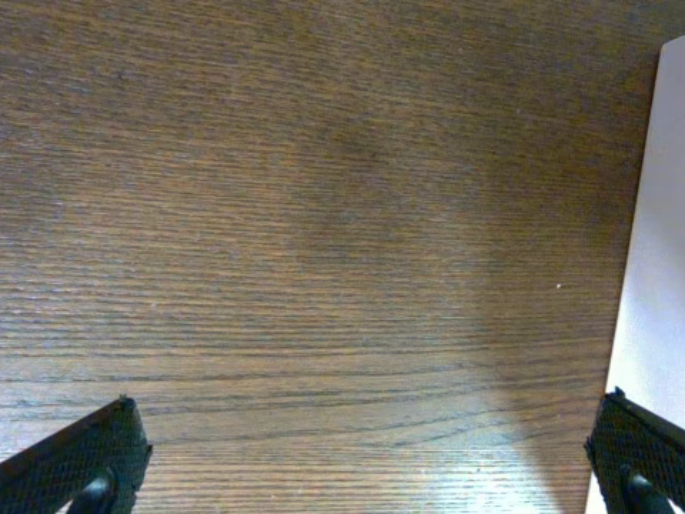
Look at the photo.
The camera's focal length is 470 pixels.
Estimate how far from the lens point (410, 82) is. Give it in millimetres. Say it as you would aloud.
one hundred forty-six millimetres
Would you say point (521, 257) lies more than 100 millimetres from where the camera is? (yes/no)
yes
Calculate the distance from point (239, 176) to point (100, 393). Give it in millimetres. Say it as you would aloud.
seventy-nine millimetres
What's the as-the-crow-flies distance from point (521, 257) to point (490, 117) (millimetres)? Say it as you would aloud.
forty-nine millimetres
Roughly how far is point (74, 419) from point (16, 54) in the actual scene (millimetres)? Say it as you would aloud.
one hundred six millimetres
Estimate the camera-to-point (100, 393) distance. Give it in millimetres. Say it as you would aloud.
one hundred forty-six millimetres
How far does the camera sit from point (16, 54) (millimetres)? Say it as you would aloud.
one hundred thirty-three millimetres
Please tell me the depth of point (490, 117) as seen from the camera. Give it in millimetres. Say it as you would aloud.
one hundred fifty millimetres
